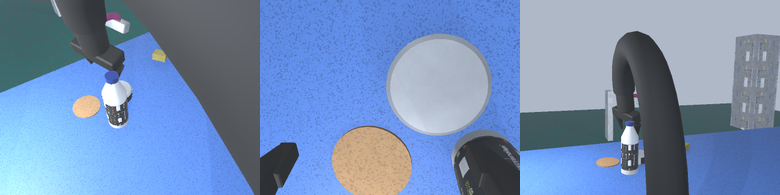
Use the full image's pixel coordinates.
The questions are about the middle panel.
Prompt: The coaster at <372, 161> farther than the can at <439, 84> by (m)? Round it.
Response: About 0.06 m.

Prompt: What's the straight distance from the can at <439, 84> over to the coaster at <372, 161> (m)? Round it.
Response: About 0.12 m.

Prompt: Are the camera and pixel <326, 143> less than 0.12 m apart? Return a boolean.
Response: False

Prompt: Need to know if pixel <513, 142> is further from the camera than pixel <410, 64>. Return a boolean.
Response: True

